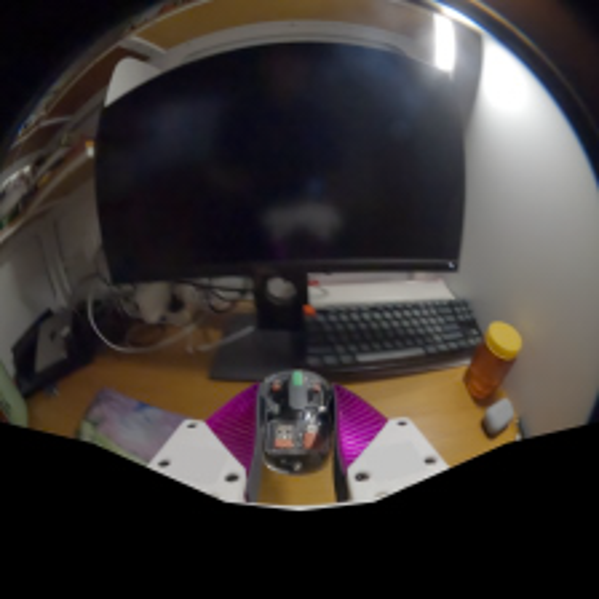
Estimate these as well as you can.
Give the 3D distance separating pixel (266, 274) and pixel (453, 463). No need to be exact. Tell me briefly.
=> distance from pixel (266, 274) to pixel (453, 463) is roughly 38 cm
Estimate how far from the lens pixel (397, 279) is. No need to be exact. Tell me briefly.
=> Seen from the camera, pixel (397, 279) lies at a depth of 54 cm.
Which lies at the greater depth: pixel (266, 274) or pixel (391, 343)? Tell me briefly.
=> Of pixel (266, 274) and pixel (391, 343), the one with the larger depth is pixel (391, 343).
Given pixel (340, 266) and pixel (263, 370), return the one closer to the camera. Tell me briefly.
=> Of pixel (340, 266) and pixel (263, 370), the shallower in depth is pixel (340, 266).
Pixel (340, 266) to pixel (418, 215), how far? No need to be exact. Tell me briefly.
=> The direct distance between pixel (340, 266) and pixel (418, 215) works out to 13 cm.
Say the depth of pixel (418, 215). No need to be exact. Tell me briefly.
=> Pixel (418, 215) is at a depth of 26 cm.
